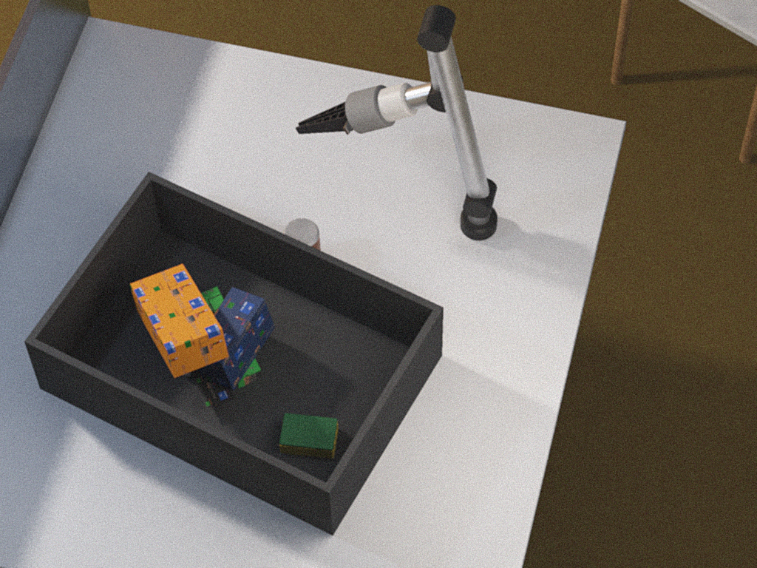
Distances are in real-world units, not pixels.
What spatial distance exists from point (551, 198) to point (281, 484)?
2.667 feet

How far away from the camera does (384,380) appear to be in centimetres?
356.7

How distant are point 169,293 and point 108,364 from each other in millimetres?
201

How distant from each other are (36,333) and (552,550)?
139.3cm

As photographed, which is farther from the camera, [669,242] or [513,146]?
[669,242]

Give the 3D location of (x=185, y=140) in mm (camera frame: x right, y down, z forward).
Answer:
(-370, -276, 3849)

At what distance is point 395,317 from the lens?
354.1 centimetres

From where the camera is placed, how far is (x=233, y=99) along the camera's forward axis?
3.898 metres

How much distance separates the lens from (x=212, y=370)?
3.494 m

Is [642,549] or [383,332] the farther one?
[642,549]

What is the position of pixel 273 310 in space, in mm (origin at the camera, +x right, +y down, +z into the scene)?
(-192, 48, 3646)

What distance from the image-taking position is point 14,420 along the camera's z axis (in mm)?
3539

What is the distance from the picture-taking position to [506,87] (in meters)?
4.963

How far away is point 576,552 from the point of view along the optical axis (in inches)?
169.80

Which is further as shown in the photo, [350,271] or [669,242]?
[669,242]

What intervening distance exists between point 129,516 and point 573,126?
3.756 ft

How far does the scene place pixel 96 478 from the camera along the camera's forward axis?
3477mm

